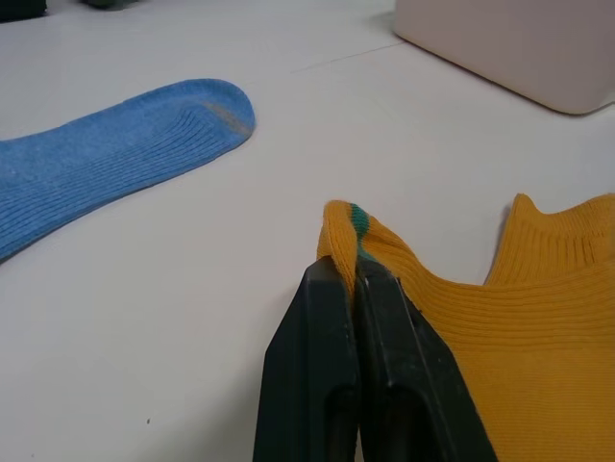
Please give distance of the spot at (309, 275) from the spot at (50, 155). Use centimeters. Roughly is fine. Just about 20 centimetres.
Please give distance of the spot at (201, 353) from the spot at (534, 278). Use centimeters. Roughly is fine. Just about 13 centimetres.
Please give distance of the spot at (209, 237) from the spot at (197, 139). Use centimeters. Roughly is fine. Just about 8 centimetres.
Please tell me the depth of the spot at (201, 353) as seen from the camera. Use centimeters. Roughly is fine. Maybe 14 centimetres.
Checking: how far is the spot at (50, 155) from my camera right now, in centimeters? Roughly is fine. Around 21 centimetres.
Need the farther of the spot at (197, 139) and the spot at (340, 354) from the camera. That would be the spot at (197, 139).
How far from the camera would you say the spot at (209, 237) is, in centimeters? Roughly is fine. Looks like 18 centimetres.
